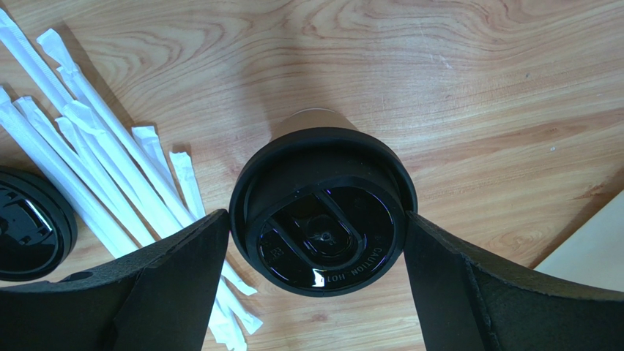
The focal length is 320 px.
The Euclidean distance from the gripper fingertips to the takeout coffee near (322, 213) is 17 mm.
